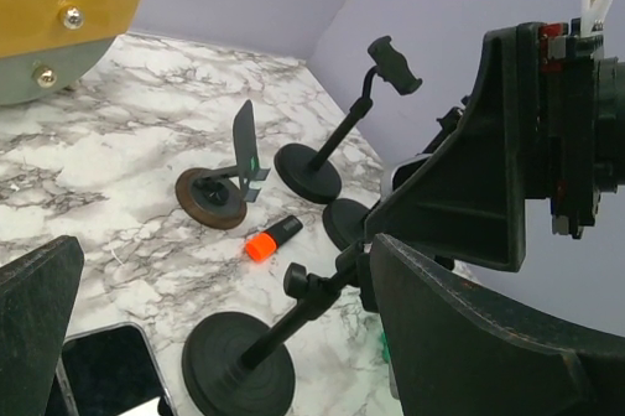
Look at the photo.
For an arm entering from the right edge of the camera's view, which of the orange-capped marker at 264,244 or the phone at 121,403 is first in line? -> the orange-capped marker
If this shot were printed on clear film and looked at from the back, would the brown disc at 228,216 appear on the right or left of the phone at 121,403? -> left
